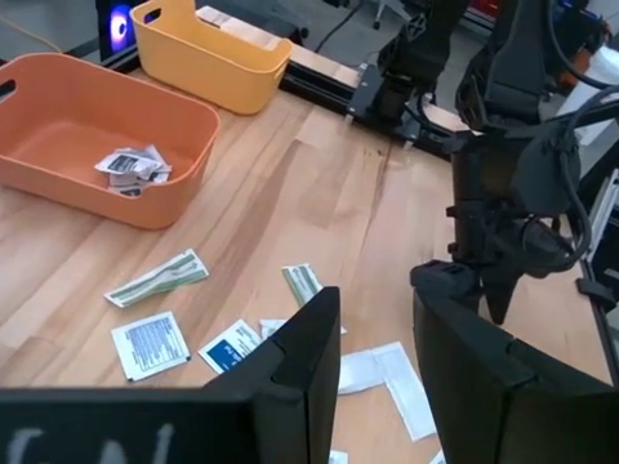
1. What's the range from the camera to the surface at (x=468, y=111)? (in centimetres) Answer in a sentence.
It's 38.7cm away.
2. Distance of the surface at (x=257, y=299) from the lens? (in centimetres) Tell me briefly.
41.1cm, roughly.
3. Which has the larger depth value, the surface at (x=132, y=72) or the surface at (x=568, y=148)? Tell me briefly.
Farther: the surface at (x=132, y=72)
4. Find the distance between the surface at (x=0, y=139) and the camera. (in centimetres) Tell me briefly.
Maybe 42.4cm.
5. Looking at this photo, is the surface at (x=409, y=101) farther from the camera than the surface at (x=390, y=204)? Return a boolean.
True
